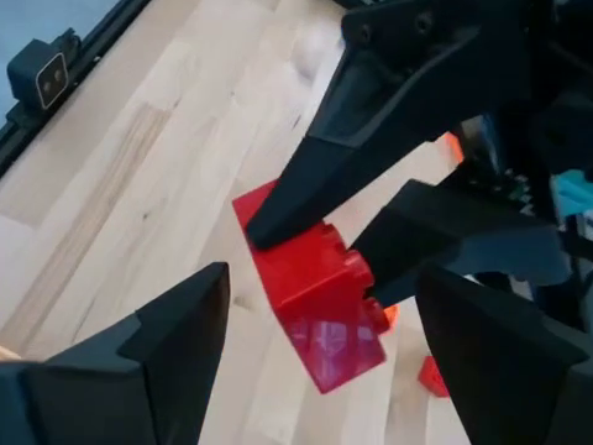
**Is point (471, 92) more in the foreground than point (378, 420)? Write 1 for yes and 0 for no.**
1

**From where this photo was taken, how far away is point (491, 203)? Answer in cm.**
14.3 cm

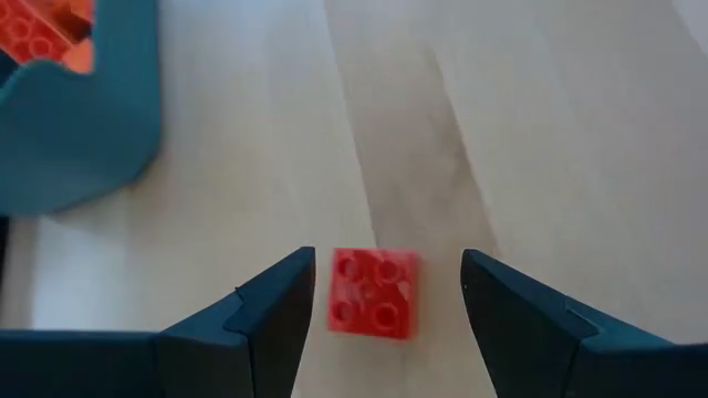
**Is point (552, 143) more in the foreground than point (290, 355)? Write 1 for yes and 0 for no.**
0

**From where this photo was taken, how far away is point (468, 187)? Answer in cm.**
15.7 cm

